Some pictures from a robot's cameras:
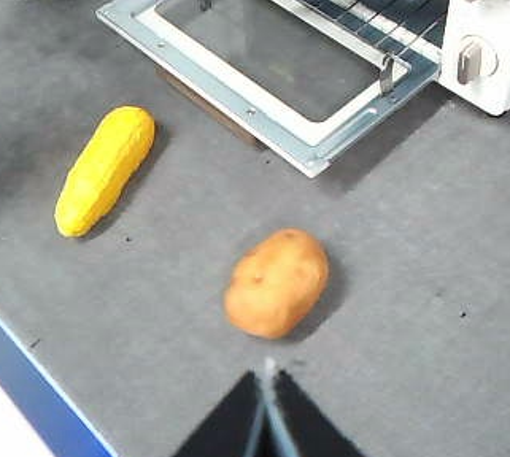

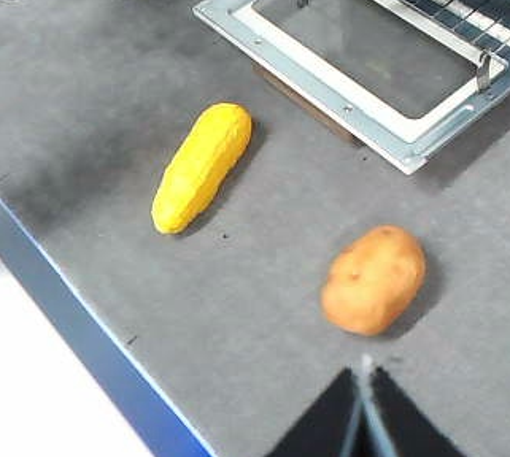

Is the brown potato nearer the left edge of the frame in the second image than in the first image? no
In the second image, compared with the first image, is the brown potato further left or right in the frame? right
